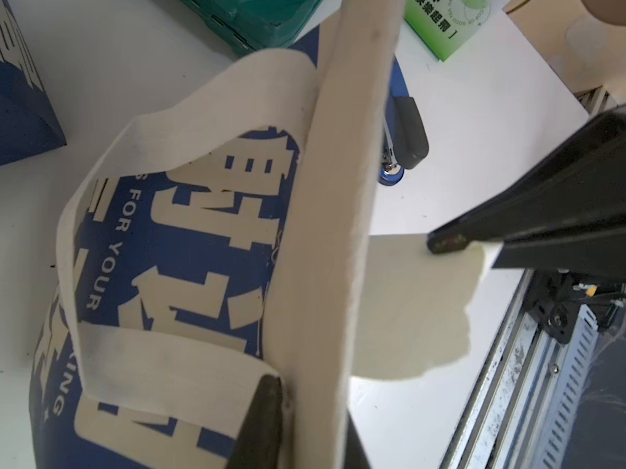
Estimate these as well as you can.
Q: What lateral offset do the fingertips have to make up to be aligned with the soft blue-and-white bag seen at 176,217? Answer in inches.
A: left: 2.4in
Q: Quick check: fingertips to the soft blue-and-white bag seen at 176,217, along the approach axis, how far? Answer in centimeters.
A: around 8.7cm
